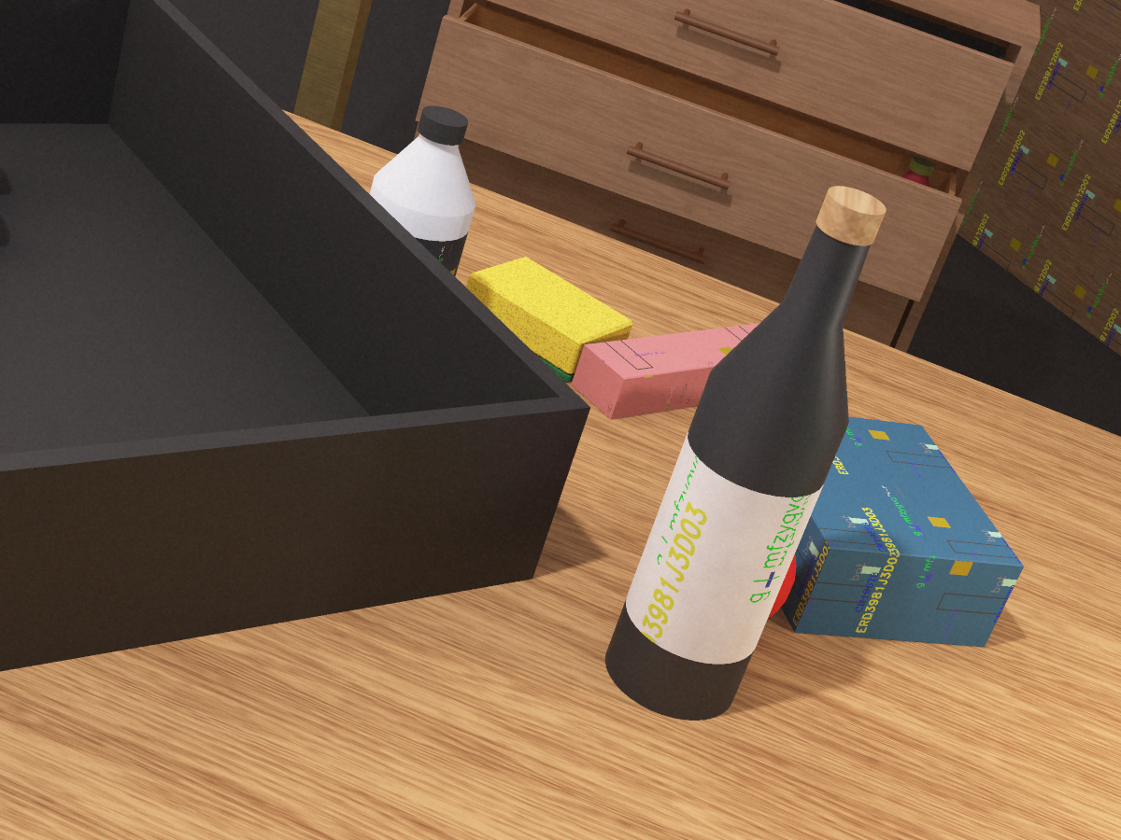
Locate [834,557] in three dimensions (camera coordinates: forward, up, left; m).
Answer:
(1.137, -0.081, -0.161)

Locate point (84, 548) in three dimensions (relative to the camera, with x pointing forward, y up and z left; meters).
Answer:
(0.922, -0.061, 0.226)

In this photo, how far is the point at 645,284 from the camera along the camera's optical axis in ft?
5.022

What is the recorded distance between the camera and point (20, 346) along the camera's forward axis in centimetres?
118.6

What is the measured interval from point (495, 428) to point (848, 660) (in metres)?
0.273

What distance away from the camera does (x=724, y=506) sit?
99.3 cm

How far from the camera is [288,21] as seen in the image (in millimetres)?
4152

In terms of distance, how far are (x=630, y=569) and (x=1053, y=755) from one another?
270 millimetres

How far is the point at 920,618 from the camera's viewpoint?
1182mm

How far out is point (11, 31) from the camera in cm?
140.6

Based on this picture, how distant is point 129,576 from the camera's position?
3.114 feet

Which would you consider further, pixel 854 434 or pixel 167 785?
pixel 854 434

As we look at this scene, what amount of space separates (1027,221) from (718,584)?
126.06 inches

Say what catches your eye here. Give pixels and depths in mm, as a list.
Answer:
- sponge (547,313): 1358 mm
- bottle (744,483): 984 mm

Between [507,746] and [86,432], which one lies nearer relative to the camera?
[507,746]

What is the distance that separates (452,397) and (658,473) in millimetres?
184

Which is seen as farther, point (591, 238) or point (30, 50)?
point (591, 238)

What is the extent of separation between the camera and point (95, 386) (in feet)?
3.842
